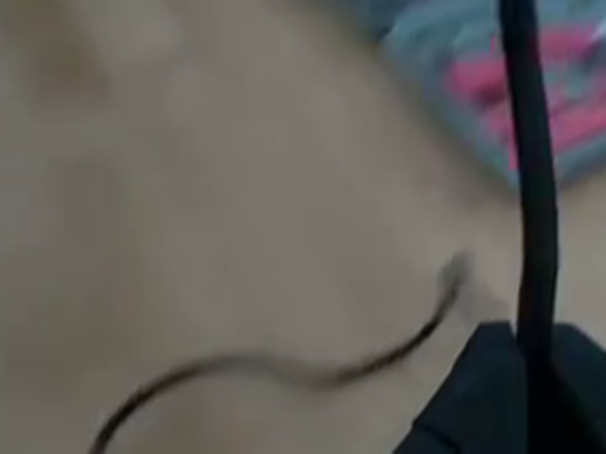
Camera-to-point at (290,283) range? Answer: approx. 35.3 cm
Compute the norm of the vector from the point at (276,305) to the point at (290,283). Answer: approx. 1.2 cm
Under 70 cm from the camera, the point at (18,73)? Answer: yes
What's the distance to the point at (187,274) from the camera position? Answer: approx. 35.8 cm
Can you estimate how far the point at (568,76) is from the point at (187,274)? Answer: approx. 22.6 cm
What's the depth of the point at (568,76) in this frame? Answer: approx. 41.0 cm
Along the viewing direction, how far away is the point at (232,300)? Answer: approx. 34.9 cm
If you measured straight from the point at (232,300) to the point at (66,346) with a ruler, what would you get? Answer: approx. 6.7 cm
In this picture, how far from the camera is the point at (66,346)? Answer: approx. 33.7 cm
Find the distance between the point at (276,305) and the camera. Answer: approx. 34.7 cm
